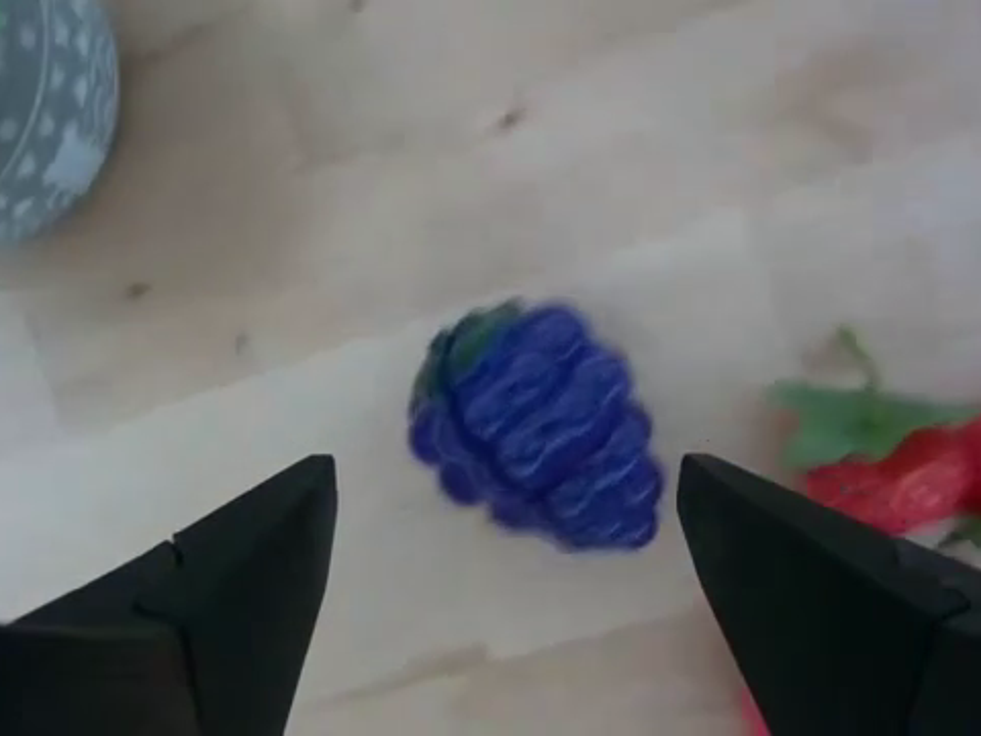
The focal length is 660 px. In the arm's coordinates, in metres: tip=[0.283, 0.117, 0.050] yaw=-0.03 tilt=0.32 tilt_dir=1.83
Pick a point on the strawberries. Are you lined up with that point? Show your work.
Strawberries: at (939, 461)
Where the gripper would land: (515, 468)
Error right in the image ~ 0.085 m
Error up in the image ~ 0.001 m
Image right, in the arm's axes = (cos(yaw), sin(yaw)) = (cos(-0.03), sin(-0.03)) = (1.000, -0.030)
Image up, in the arm's axes = (-sin(yaw), cos(yaw)) = (0.030, 1.000)
Move = error right * image right + error up * image up = 0.085 * (1.000, -0.030) + 0.001 * (0.030, 1.000) = (0.085, -0.002) m
Target = tip + move = (0.283, 0.117) + (0.085, -0.002) = (0.368, 0.115) m
Distance to move = sqrt(0.085**2 + (-0.002)**2) = 0.085 m
Lined up (within 0.02 m)? 0.085 >= 0.02, so no
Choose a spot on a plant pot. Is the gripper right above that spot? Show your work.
Plant pot: at (39, 93)
Where the gripper would land: (515, 468)
Error right in the image ~ -0.100 m
Error up in the image ~ 0.077 m
Image right, in the arm's axes = (cos(yaw), sin(yaw)) = (cos(-0.03), sin(-0.03)) = (1.000, -0.030)
Image up, in the arm's axes = (-sin(yaw), cos(yaw)) = (0.030, 1.000)
Move = error right * image right + error up * image up = -0.100 * (1.000, -0.030) + 0.077 * (0.030, 1.000) = (-0.098, 0.080) m
Target = tip + move = (0.283, 0.117) + (-0.098, 0.080) = (0.185, 0.197) m
Distance to move = sqrt((-0.098)**2 + 0.080**2) = 0.127 m
Lined up (within 0.02 m)? 0.127 >= 0.02, so no
